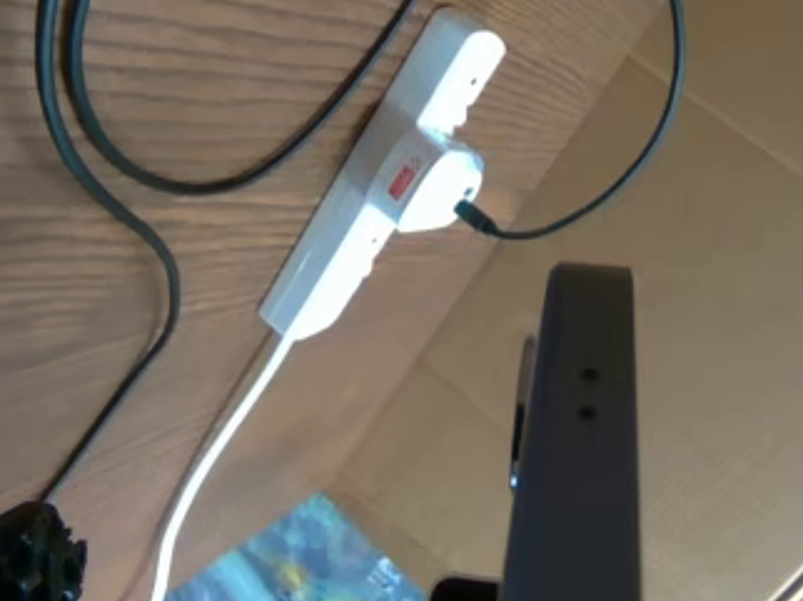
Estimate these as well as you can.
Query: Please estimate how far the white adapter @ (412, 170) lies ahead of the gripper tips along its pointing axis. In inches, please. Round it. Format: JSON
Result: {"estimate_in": 12}
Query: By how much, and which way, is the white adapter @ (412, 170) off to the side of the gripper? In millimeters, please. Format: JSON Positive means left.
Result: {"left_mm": 28}
